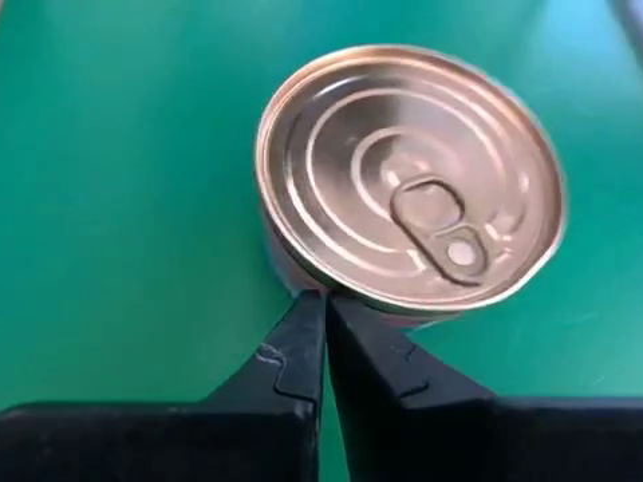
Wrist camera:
point-to-point distance the surface at 184,398–the surface at 401,320 (mm) ... 69
the surface at 141,395 depth estimate (mm) ... 128
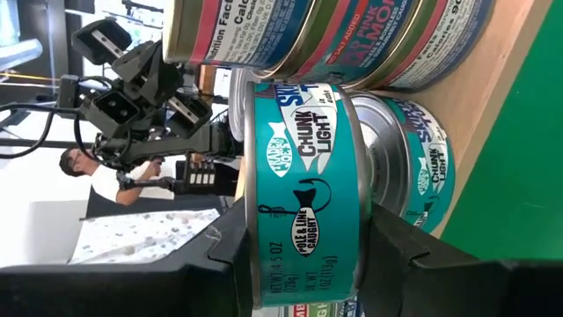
point-to-point distance the surface at 523,251–the surface at 260,25 (mm) ... 270
the surface at 152,91 depth estimate (mm) ... 360
